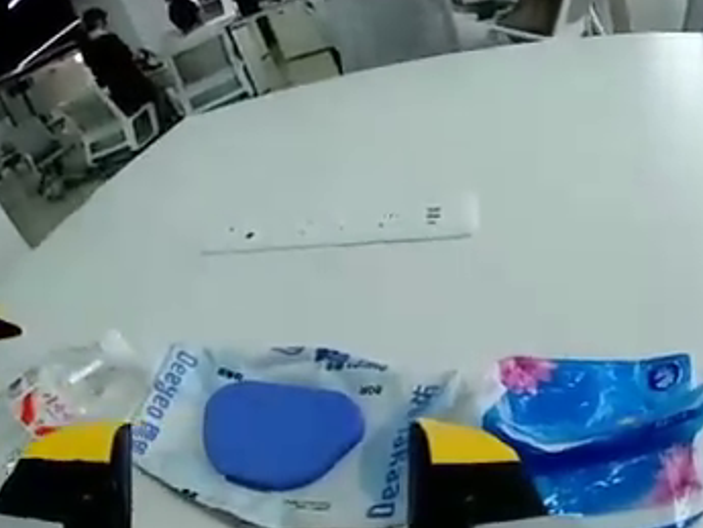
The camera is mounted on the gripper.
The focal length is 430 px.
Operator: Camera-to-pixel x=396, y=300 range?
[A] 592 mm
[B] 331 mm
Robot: [B] 331 mm
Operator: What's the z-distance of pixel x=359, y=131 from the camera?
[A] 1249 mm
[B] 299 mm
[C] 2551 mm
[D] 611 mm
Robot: [D] 611 mm
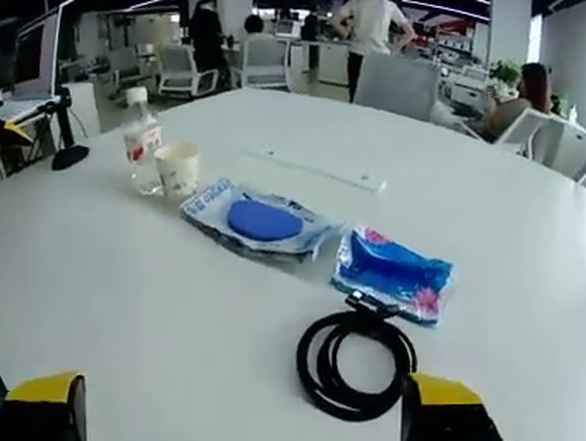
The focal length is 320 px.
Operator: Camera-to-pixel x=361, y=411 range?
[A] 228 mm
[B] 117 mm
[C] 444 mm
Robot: [A] 228 mm
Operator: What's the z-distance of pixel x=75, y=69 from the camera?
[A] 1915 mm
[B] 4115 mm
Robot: [B] 4115 mm
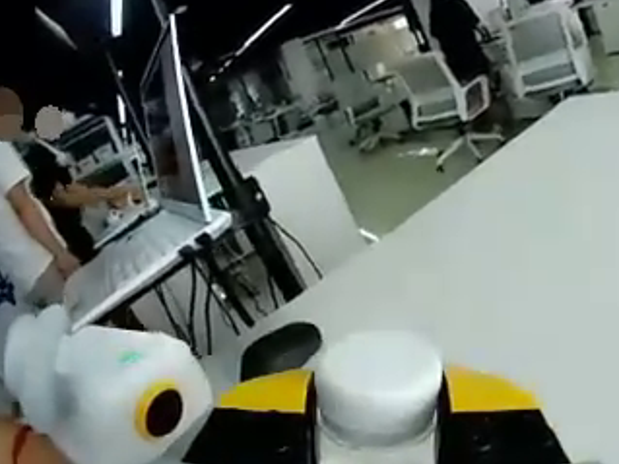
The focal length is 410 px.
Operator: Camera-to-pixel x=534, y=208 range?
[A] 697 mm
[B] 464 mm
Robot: [B] 464 mm
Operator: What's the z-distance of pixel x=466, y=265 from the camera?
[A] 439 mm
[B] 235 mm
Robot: [A] 439 mm
